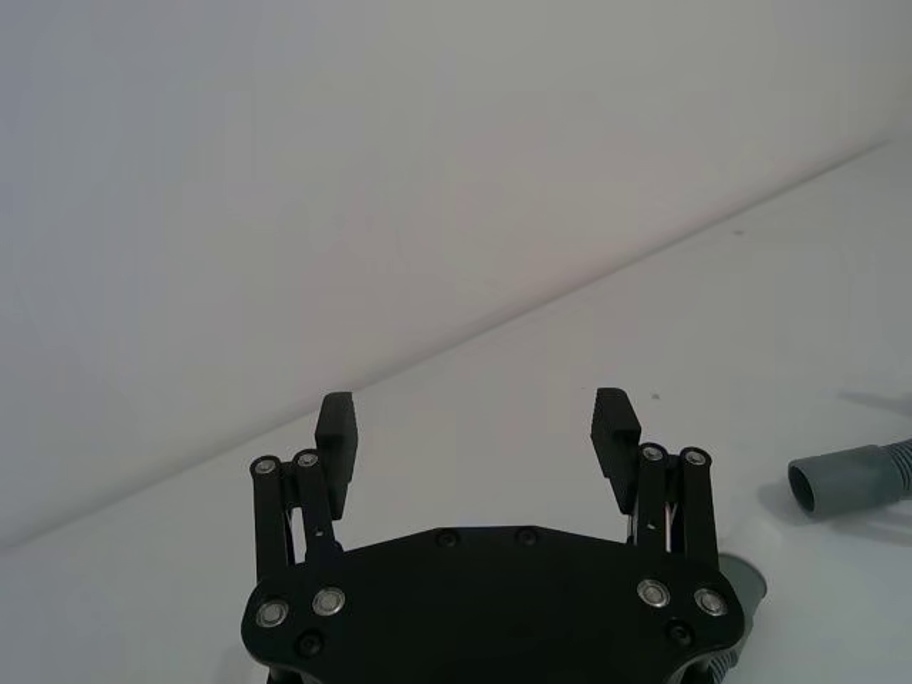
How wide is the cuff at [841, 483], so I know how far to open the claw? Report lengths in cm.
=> about 2.6 centimeters
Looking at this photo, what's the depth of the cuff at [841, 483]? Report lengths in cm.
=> about 24.9 centimeters
